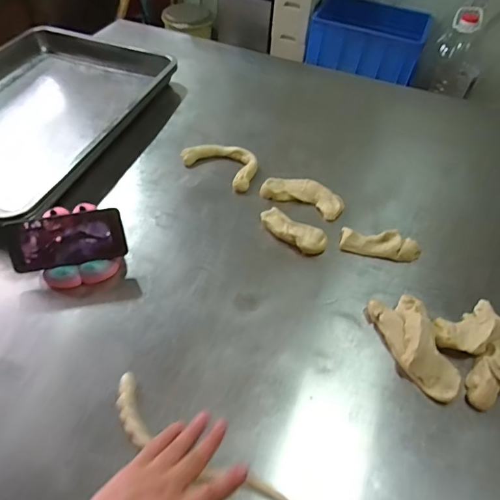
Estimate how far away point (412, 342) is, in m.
0.528
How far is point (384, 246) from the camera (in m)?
0.650
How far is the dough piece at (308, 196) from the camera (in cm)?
74.8
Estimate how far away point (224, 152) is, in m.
0.784
